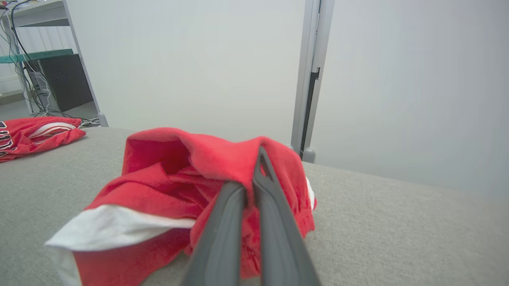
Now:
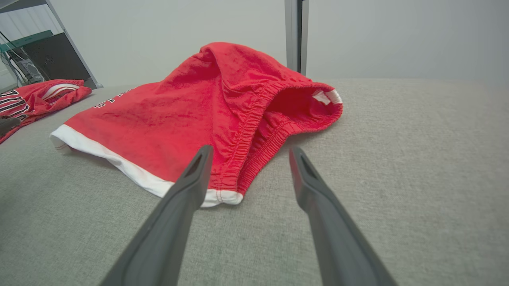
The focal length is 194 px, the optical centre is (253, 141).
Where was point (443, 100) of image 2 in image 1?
[463, 235]
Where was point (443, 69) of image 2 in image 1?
[450, 165]
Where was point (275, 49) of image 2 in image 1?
[282, 116]
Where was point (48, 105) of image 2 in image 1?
[33, 145]
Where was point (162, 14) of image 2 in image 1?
[178, 65]
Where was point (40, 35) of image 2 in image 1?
[60, 52]
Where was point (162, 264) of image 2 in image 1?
on the gripper
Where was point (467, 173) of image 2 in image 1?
out of view
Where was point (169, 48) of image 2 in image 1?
[179, 96]
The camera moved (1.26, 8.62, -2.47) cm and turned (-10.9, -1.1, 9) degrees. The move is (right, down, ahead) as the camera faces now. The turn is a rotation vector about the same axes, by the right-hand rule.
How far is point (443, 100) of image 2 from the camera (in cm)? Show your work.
Match in image 1: (463, 235)
Lens distortion: too large to triangulate
Depth ≈ 25.4 cm
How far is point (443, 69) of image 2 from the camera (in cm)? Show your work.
Match in image 1: (450, 165)
Lens distortion: too large to triangulate
Depth ≈ 51.9 cm
